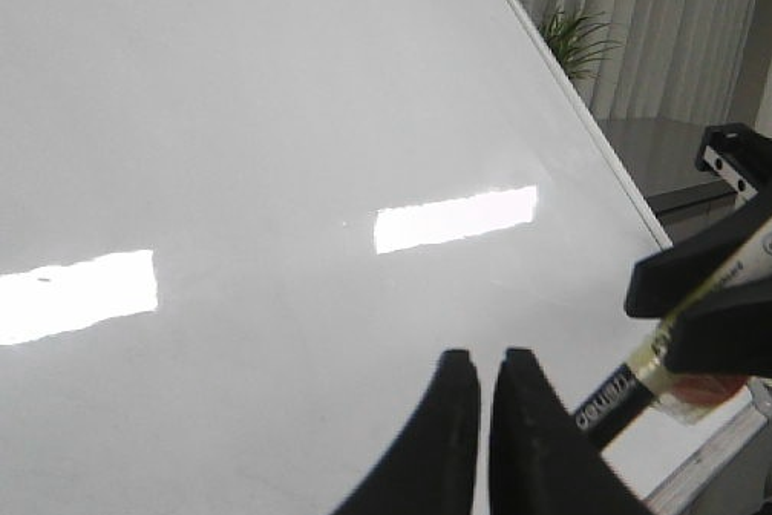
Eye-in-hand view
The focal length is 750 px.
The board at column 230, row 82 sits 334 millimeters from the gripper's fingertips.
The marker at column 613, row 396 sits 120 millimeters from the gripper's fingertips.
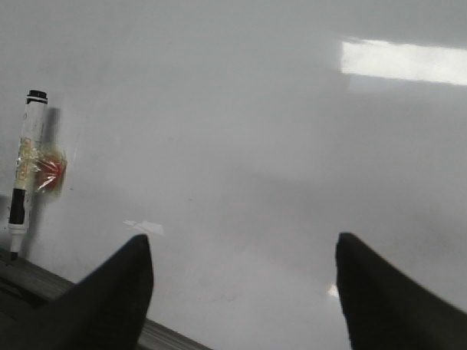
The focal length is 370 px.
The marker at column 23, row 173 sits 281 millimeters from the gripper's fingertips.
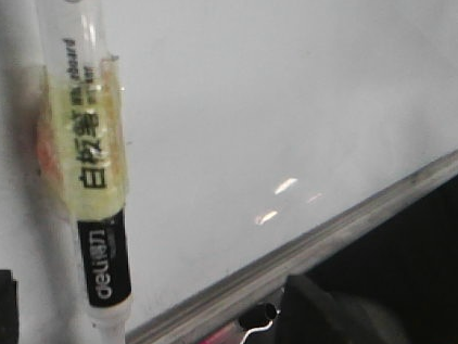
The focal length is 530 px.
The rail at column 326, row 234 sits 189 millimeters from the gripper's fingertips.
